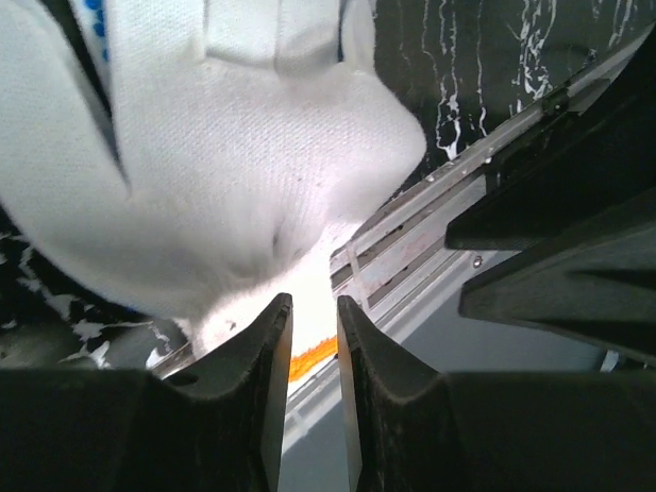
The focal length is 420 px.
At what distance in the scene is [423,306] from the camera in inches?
11.17

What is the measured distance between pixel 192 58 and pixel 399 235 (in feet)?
0.518

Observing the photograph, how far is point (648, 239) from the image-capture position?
0.115 meters

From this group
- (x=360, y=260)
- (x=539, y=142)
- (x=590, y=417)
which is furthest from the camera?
(x=539, y=142)

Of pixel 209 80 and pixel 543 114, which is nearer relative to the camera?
pixel 209 80

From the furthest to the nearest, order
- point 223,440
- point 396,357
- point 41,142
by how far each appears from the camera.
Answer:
point 41,142 → point 396,357 → point 223,440

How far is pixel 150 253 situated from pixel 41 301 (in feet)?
0.130

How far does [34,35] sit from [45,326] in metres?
0.089

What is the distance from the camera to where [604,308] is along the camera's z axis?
0.131 metres

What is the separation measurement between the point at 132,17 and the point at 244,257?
80mm

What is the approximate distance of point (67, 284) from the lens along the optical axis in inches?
5.36

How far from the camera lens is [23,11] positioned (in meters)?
0.105

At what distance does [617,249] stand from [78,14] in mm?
163

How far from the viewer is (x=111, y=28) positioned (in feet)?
0.375

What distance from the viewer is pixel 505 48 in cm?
27.4

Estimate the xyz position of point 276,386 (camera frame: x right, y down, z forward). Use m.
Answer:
(-0.012, 0.032, 0.095)

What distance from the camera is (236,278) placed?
15.3 cm

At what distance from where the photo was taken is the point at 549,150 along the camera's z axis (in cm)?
15.8

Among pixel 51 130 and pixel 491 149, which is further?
pixel 491 149

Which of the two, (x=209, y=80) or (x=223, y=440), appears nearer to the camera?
(x=223, y=440)

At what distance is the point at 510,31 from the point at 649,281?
21.4cm

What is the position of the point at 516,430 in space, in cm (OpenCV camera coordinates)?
(1.4, 1.4, 3.1)

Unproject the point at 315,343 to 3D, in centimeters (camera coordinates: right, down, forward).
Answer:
(-0.6, 4.5, 19.3)
